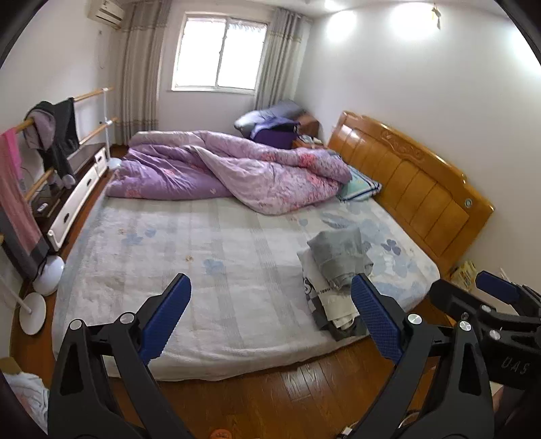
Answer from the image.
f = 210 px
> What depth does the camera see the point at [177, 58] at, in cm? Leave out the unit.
227.1
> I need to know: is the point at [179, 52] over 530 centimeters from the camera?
no
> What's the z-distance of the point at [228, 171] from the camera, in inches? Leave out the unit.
46.1
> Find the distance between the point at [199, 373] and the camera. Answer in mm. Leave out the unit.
539
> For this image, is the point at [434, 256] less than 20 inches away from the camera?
no
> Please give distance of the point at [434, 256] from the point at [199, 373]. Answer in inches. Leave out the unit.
57.1
